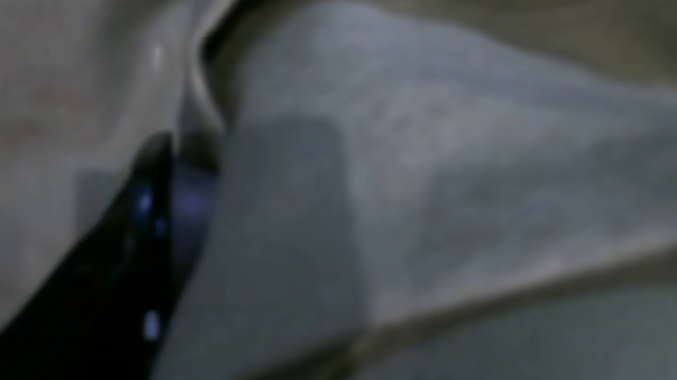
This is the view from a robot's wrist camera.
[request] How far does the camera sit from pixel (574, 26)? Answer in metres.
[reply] About 0.124 metres.
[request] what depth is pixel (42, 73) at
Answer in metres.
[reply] About 0.122 metres.
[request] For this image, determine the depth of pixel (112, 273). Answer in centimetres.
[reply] About 7.6 centimetres.
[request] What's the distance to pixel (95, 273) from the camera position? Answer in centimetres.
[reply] About 7.6 centimetres.
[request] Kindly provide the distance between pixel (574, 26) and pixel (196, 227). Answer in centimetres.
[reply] About 7.8 centimetres.
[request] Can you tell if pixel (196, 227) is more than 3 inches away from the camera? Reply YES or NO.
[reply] YES.
